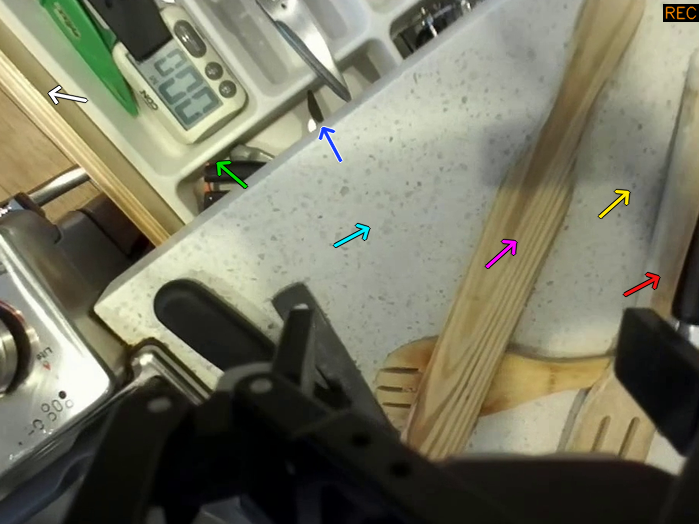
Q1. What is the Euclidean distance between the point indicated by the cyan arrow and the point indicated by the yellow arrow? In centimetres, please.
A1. 15.3 centimeters

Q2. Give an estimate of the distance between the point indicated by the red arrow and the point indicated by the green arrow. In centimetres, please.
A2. 29.7 centimeters

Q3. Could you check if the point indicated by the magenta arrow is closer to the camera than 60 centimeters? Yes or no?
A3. yes

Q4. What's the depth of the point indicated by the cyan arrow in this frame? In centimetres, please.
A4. 31.1 centimeters

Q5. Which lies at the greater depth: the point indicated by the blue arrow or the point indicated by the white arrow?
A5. the point indicated by the white arrow

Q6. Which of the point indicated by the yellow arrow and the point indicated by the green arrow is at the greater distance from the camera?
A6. the point indicated by the green arrow

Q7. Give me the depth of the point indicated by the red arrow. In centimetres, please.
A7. 33.7 centimeters

